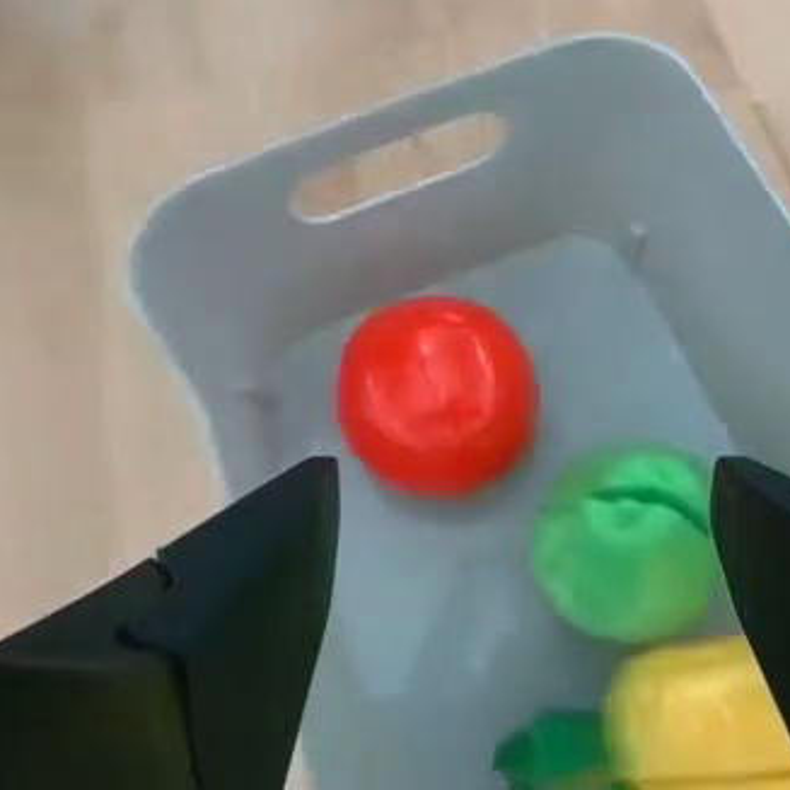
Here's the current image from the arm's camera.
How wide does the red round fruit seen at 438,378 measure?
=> about 0.051 meters
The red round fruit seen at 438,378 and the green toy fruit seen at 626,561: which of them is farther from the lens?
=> the red round fruit
